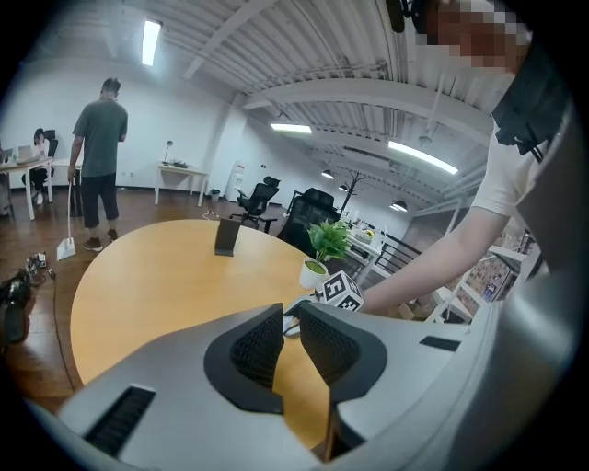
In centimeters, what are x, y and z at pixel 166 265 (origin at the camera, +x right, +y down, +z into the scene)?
(-43.1, 11.9, 37.7)

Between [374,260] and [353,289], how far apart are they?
6.139 feet

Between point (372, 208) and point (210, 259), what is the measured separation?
5813 millimetres

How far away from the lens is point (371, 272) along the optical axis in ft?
10.712

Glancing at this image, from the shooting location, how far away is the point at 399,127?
196.9 centimetres

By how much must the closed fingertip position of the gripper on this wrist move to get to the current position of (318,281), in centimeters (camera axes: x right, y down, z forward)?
(10.9, 15.7, 44.8)

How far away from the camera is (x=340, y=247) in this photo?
496 millimetres

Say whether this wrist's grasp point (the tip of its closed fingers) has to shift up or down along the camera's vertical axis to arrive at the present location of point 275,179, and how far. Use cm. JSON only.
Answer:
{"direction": "up", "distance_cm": 100.5}

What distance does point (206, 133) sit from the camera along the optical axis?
110.64 inches

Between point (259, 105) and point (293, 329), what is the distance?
4.075m

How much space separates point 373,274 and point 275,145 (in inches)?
209.23

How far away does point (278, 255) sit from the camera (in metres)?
0.756

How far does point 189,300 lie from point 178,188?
12.981 ft

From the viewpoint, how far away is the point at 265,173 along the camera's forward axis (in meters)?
5.028

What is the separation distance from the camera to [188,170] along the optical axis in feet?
7.423

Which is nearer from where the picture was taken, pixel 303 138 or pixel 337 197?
pixel 303 138

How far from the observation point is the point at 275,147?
186.95 inches

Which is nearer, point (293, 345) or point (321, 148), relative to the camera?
point (293, 345)

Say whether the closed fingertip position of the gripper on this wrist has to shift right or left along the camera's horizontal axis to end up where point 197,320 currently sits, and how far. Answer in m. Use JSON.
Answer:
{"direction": "left", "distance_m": 0.249}

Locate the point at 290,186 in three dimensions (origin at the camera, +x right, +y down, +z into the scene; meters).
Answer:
(-0.025, -2.048, 6.161)

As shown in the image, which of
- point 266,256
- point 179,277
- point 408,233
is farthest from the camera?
point 408,233

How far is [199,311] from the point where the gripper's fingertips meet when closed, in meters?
0.363

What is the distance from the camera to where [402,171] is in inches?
129.03

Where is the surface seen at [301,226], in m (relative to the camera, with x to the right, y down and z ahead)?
(0.111, -0.046, 1.463)

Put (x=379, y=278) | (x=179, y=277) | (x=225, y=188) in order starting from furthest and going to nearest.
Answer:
(x=225, y=188), (x=379, y=278), (x=179, y=277)

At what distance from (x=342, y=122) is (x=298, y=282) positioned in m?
4.001

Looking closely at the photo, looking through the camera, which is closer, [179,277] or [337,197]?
[179,277]
